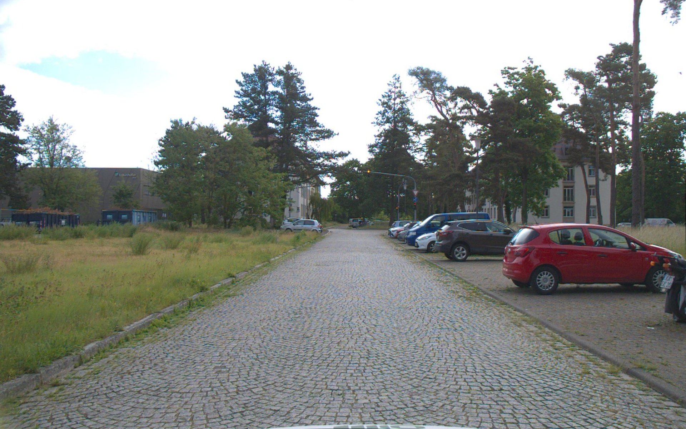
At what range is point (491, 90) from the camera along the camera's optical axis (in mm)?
68305

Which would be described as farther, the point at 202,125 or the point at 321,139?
the point at 321,139

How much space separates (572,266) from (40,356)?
10.1 metres

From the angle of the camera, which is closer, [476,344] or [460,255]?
[476,344]

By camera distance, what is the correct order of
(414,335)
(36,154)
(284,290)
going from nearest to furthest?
(414,335), (284,290), (36,154)

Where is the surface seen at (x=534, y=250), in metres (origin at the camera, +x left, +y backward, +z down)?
(-3.97, -12.29, 0.80)

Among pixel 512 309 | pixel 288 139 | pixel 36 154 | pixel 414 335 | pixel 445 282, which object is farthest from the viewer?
pixel 36 154

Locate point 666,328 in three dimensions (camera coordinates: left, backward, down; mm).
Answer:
(-4728, -8585, 1656)

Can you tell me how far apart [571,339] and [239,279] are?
374 inches

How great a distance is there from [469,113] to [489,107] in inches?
157

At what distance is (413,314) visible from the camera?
374 inches

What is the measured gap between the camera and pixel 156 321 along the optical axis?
889 centimetres

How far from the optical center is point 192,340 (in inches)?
308

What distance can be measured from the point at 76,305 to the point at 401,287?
7.25m

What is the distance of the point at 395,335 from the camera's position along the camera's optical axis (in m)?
7.70

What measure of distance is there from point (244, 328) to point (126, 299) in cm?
264

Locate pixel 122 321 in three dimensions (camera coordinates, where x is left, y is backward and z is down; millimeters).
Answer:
(3171, -8078, 1472)

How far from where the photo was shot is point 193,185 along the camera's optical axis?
2007 inches

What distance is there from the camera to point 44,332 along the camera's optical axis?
6897 mm

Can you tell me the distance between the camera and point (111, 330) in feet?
25.4

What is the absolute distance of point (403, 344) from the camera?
7215mm

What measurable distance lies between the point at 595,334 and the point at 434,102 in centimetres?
6793

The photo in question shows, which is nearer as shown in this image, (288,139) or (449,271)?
(449,271)
